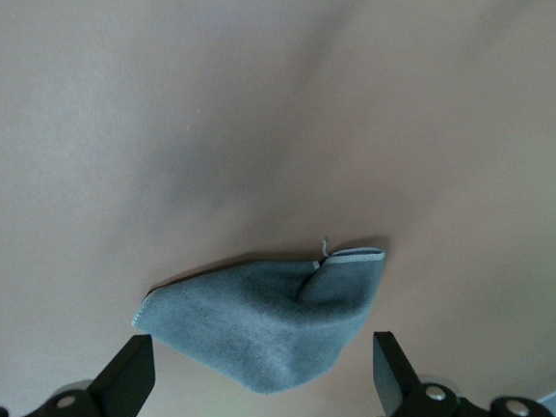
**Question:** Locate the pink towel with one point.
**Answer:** I can't spot any pink towel.

**Question:** Which sits further from the lens, the point at <309, 102> or the towel located at <269, 320>?
**Answer:** the towel located at <269, 320>

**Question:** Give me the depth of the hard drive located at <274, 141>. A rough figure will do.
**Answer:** I can't spot any hard drive.

